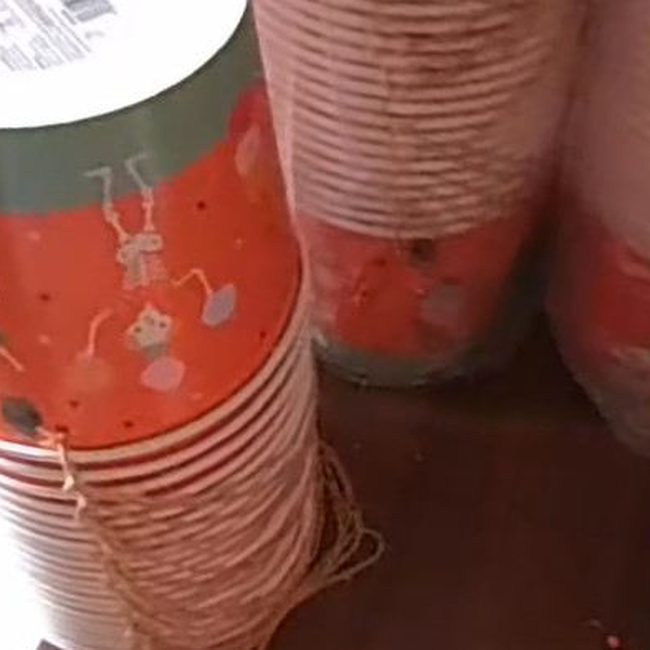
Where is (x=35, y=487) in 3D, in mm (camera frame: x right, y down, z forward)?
(-107, 60, 416)

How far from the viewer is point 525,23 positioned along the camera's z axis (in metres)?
0.476

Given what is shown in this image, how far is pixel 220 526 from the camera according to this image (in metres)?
0.472

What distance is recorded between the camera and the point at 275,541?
519 mm

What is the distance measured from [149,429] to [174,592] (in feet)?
0.385

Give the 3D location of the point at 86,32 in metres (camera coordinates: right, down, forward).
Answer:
(-0.074, -0.091, 0.362)

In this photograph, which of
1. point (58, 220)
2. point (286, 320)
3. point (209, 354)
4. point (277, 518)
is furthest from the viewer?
point (277, 518)

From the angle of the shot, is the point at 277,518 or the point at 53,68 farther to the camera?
the point at 277,518

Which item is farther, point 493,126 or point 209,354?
point 493,126

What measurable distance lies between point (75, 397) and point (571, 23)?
0.264 m

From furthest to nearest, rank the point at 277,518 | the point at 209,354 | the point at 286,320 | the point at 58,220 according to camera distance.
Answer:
1. the point at 277,518
2. the point at 286,320
3. the point at 209,354
4. the point at 58,220

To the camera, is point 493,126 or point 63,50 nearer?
point 63,50

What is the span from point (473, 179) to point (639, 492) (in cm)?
21.1

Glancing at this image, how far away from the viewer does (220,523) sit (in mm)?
471

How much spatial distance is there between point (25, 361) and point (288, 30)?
190 mm

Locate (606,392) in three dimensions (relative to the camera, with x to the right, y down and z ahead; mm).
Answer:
(152, 37, 609)

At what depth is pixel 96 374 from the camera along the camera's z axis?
0.382m

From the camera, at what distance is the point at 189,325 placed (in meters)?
0.385

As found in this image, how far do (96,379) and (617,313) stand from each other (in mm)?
299

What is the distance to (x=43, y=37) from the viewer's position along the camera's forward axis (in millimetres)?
360

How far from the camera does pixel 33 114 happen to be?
338 mm

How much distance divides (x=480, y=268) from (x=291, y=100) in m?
0.170

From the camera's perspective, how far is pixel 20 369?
0.380m
